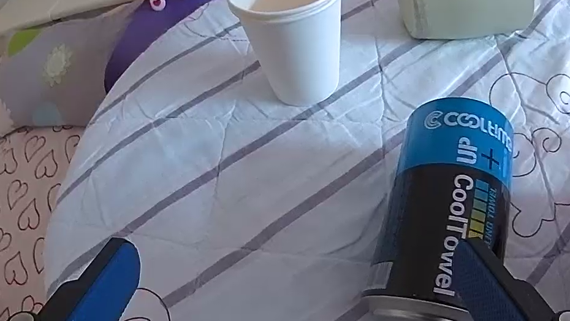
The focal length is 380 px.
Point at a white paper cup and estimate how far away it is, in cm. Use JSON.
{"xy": [282, 26], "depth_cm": 20.7}
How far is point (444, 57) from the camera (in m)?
0.283
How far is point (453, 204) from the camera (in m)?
0.150
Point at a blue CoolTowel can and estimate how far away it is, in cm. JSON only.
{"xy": [449, 194], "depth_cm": 15.3}
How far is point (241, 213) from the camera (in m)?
0.228
